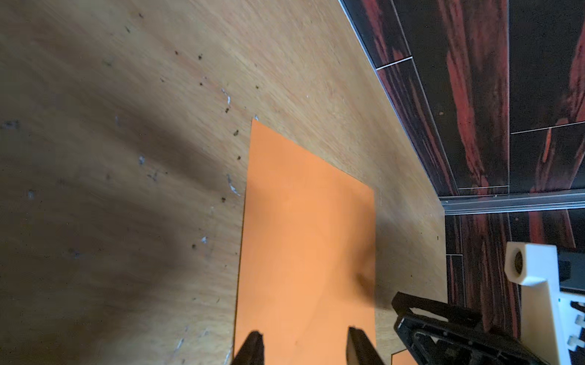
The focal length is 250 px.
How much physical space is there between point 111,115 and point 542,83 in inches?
19.87

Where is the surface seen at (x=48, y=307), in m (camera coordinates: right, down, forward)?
(-0.077, 0.037, 0.079)

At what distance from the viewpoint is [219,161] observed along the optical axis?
136 mm

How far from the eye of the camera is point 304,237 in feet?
0.604

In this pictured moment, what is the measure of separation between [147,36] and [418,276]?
0.461 metres

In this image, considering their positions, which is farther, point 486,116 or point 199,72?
point 486,116

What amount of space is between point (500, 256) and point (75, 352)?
80.6 centimetres

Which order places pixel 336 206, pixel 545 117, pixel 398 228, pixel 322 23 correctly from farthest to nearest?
pixel 545 117, pixel 398 228, pixel 322 23, pixel 336 206

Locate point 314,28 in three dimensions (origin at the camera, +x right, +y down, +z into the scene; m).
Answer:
(0.020, -0.130, 0.235)

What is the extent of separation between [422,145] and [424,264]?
23.3 cm

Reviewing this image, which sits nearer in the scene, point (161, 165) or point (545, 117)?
point (161, 165)

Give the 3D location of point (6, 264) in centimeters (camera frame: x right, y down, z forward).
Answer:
(-8.3, 2.3, 7.5)

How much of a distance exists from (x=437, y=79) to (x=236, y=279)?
1.336 ft

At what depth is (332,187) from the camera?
0.225m

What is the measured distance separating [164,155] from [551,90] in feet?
1.675

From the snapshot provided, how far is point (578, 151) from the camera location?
450mm

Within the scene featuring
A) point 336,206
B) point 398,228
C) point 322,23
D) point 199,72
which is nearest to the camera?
point 199,72

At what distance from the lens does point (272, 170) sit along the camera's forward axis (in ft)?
0.549

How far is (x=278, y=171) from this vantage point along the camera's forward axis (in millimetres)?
172

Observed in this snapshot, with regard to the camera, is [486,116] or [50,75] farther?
[486,116]

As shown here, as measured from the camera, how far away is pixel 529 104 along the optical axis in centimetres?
38.5

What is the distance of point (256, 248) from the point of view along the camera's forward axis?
14.7 cm

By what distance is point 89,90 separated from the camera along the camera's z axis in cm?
9.7
